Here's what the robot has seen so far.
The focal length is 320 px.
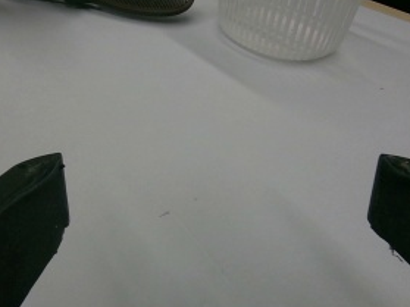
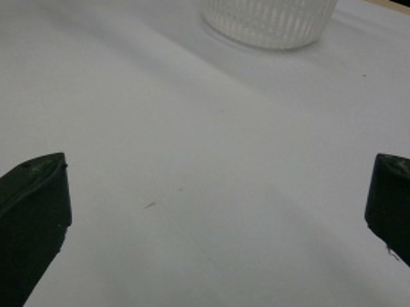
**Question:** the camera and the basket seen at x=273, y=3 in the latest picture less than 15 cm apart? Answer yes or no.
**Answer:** no

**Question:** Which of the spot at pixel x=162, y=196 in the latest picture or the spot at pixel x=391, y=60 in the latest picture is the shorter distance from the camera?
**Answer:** the spot at pixel x=162, y=196 in the latest picture

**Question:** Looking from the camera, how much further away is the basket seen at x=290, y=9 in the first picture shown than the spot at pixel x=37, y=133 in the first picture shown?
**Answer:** 5.7 cm

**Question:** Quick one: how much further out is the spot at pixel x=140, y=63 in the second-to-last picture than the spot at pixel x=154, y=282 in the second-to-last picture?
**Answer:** 12.9 cm

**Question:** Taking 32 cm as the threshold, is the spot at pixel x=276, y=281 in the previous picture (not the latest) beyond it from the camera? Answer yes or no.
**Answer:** no

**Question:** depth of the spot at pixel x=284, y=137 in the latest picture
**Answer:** 21.3 cm

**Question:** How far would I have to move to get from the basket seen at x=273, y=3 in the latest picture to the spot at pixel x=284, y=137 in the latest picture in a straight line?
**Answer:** 12.4 cm

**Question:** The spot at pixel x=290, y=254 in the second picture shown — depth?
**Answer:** 15.6 cm

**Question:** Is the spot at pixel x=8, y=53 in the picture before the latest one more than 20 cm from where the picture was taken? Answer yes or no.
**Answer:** yes

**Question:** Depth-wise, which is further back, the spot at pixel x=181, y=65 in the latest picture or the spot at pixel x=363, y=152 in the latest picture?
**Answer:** the spot at pixel x=181, y=65 in the latest picture

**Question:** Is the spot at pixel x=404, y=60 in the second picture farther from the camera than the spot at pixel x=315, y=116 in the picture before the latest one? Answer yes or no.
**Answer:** yes

